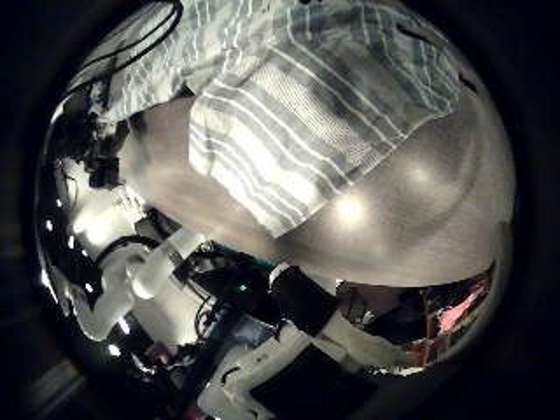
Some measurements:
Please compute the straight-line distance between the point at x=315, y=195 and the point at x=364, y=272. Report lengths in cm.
15.2 cm
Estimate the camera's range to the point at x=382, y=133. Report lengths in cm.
7.5 cm
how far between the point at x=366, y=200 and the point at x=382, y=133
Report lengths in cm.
6.5 cm
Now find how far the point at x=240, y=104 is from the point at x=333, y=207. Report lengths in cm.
13.8 cm
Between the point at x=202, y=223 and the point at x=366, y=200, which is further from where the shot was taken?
the point at x=202, y=223
